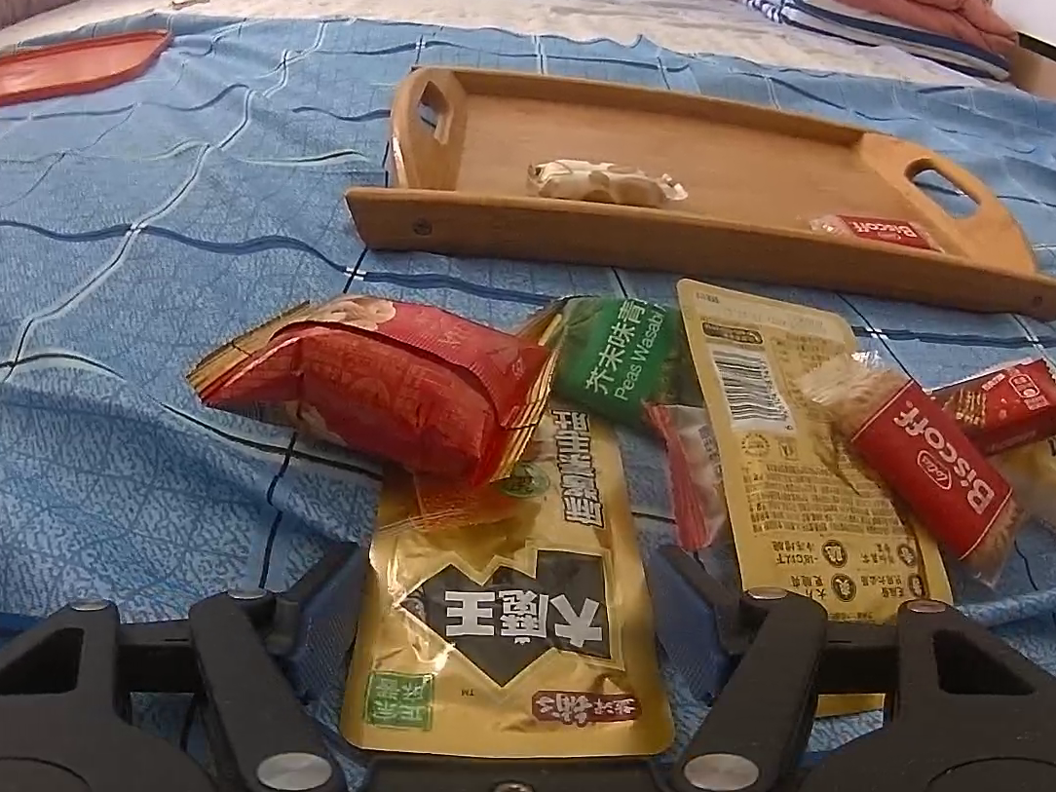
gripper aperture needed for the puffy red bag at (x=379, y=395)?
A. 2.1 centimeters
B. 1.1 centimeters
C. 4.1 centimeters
C. 4.1 centimeters
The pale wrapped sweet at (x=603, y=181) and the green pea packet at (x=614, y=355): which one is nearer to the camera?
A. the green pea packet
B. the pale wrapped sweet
A. the green pea packet
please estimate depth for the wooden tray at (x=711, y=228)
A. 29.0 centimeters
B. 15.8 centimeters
A. 29.0 centimeters
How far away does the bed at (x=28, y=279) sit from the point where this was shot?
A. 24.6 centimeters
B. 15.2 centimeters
A. 24.6 centimeters
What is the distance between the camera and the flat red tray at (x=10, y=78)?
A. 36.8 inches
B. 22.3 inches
B. 22.3 inches
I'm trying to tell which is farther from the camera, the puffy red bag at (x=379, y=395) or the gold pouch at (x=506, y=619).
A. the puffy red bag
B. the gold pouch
A. the puffy red bag
